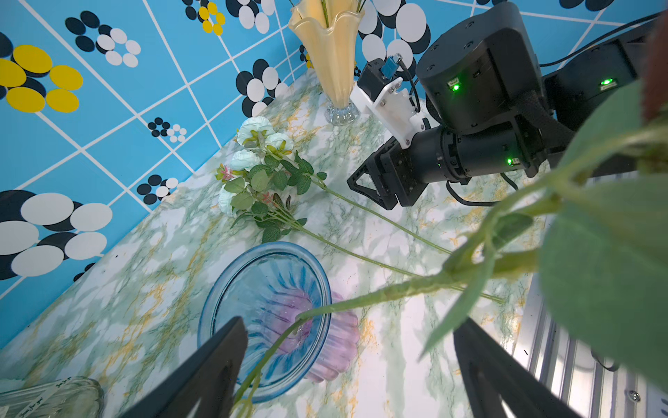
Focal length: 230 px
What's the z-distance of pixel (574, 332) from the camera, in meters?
0.059 meters from the camera.
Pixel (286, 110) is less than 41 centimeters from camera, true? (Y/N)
N
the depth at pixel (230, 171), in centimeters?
49.9 centimeters, roughly.
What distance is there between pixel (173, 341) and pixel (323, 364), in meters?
Around 0.250 meters, point to point.
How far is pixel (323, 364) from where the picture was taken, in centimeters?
Roughly 33.4 centimeters.
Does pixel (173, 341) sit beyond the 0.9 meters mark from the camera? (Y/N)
N
